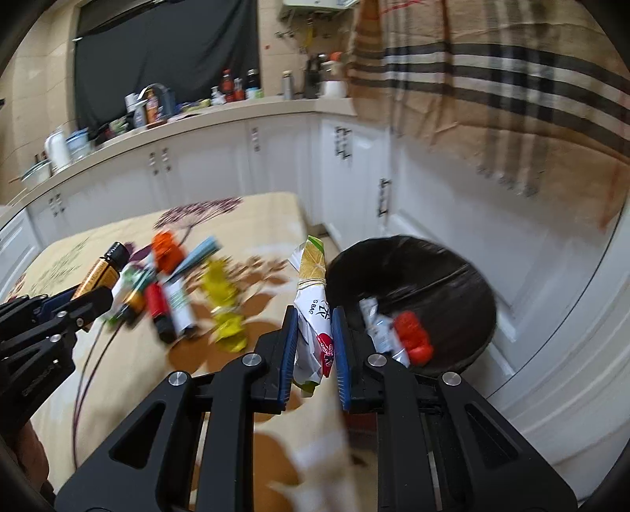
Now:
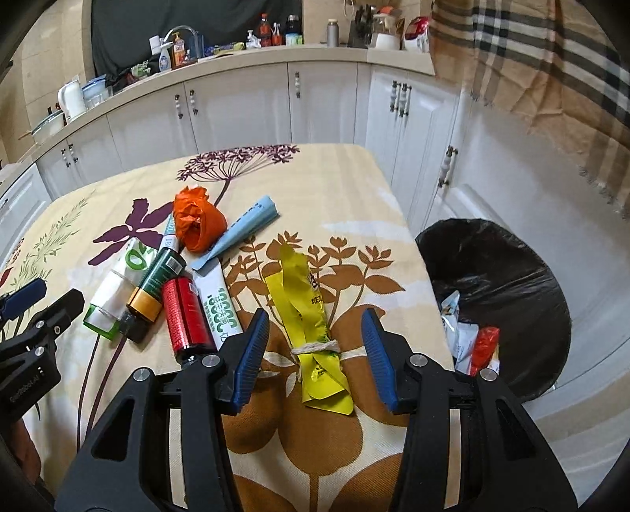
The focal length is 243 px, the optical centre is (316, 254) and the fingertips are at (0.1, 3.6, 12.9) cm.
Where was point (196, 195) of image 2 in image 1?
[166, 236]
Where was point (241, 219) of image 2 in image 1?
[195, 250]
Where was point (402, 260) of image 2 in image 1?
[292, 266]
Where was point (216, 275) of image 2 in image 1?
[178, 284]
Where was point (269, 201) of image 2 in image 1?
[214, 237]
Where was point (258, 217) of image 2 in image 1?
[206, 248]
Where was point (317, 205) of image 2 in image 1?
[246, 238]
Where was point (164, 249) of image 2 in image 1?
[146, 270]
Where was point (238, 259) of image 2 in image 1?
[192, 274]
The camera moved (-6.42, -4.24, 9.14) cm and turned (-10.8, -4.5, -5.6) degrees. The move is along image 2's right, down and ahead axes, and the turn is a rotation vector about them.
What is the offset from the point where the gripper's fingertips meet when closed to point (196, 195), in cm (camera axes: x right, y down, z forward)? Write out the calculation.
Same point in image 1: (166, 236)
Lens distortion: significant, but it mostly cancels in the depth
Without the rotation = (166, 236) rotated by (10.8, 4.5, 5.6) degrees = (191, 177)
Parallax in y = 177 - 195 = -18 px
Pixels from centre = 177 - 254 = -77 px
Depth = (focal length · move down - pixels from centre · move ahead) / parallax = (243 · (-4.24) - (-77) · 9.14) / (-18) = (-1030.32 - (-703.78)) / (-18) = -326.54 / (-18) = 18.1 cm
Right of the camera ≈ -10.0 cm
Down from the camera ≈ -4.9 cm
Offset = (right, down, depth) - fingertips = (-10.0, -4.9, 18.1) - (0.1, 3.6, 12.9) = (-10.1, -8.5, 5.2) cm
If I closed now, would that point be between the fingertips? no
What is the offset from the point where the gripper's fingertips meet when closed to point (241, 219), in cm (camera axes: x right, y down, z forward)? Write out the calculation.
Same point in image 1: (195, 250)
Lens distortion: small
Without the rotation = (195, 250) rotated by (10.8, 4.5, 5.6) degrees = (218, 194)
Parallax in y = 194 - 219 = -25 px
Pixels from centre = 194 - 254 = -60 px
Depth = (focal length · move down - pixels from centre · move ahead) / parallax = (243 · (-4.24) - (-60) · 9.14) / (-25) = (-1030.32 - (-548.4)) / (-25) = -481.92 / (-25) = 19.3 cm
Right of the camera ≈ -6.2 cm
Down from the camera ≈ -2.9 cm
Offset = (right, down, depth) - fingertips = (-6.2, -2.9, 19.3) - (0.1, 3.6, 12.9) = (-6.3, -6.5, 6.4) cm
If I closed now, would that point be between the fingertips? no
